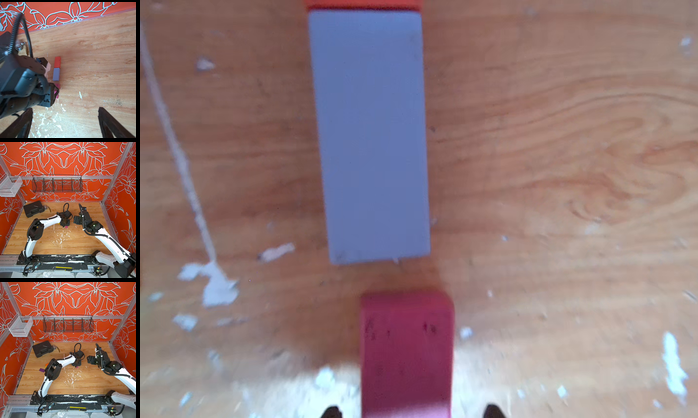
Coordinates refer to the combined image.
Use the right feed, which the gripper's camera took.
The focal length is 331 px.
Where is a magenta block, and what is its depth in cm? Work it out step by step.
Position in the image: (406, 359)
Opposite edges: (361, 392), (451, 393)
Apparent size = sqrt((451 - 361)**2 + (393 - 392)**2) = 90 px
True size ~ 2.7 cm
Depth = focal length * true size / apparent size = 331 * 2.7 / 90 = 9.9 cm
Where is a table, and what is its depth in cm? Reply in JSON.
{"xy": [649, 206], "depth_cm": 11.8}
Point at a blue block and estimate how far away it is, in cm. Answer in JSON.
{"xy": [371, 134], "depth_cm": 8.7}
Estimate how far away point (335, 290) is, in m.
0.11
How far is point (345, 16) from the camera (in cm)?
8.3
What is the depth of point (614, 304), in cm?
12.3
